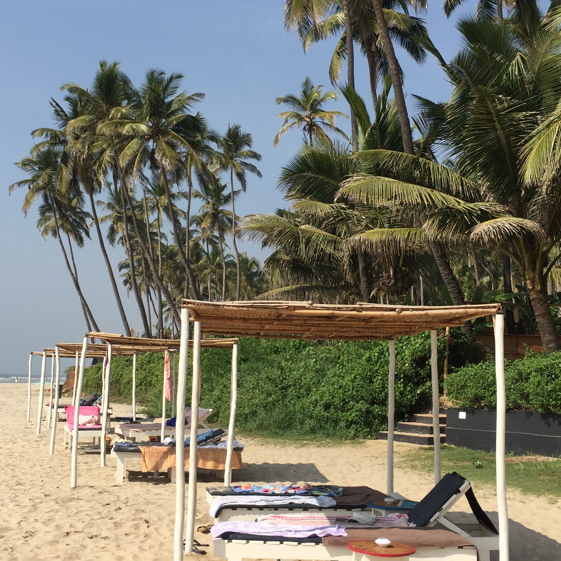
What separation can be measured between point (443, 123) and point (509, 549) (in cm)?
1085

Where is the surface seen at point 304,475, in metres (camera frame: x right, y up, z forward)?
(0.40, -3.35, 12.07)

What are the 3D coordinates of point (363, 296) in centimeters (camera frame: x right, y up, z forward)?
(256, -48, 2118)

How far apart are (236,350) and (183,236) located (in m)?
51.8

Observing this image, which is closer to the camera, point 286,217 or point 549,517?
point 549,517

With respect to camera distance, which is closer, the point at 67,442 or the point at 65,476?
the point at 65,476

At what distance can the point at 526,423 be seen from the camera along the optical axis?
13044 millimetres

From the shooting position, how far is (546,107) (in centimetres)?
1399

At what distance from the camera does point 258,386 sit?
1992 cm

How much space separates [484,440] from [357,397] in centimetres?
361

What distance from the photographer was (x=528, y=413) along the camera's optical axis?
42.8ft

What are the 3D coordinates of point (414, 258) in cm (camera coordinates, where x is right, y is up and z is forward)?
(396, 66, 2040)

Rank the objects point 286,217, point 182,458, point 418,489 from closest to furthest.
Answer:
point 182,458
point 418,489
point 286,217

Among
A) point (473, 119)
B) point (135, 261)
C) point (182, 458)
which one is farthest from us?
point (135, 261)

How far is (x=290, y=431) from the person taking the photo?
17.9 meters

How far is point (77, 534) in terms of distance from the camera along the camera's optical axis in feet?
25.7

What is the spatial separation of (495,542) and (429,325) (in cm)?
196

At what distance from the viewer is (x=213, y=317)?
6023mm

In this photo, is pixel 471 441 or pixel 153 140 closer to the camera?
pixel 471 441

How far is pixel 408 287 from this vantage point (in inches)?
814

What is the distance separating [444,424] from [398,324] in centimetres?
953

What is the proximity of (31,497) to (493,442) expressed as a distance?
8783mm

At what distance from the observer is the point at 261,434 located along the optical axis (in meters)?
17.9
